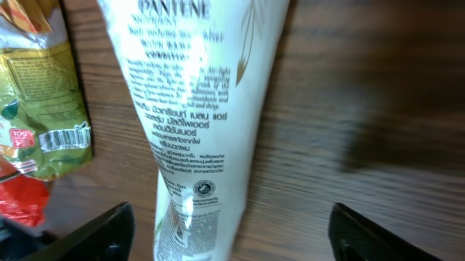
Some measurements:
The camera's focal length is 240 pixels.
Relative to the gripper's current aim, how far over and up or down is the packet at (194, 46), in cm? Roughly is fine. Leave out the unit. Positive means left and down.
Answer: [+1, -7]
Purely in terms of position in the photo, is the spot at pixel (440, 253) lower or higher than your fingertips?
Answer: lower
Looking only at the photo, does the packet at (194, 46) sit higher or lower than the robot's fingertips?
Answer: higher
